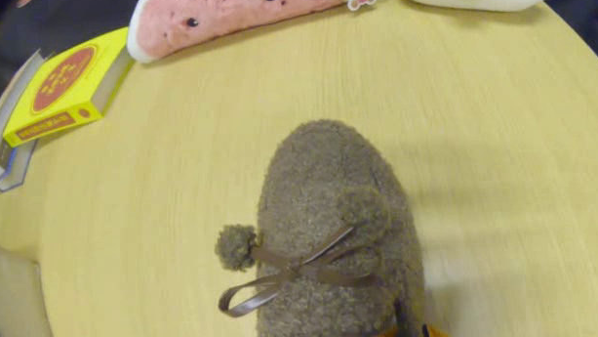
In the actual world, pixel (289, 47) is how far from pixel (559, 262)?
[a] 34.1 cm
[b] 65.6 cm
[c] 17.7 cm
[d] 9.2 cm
[a] 34.1 cm

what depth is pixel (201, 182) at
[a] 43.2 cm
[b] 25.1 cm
[b] 25.1 cm

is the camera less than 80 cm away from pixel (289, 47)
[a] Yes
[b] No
[a] Yes

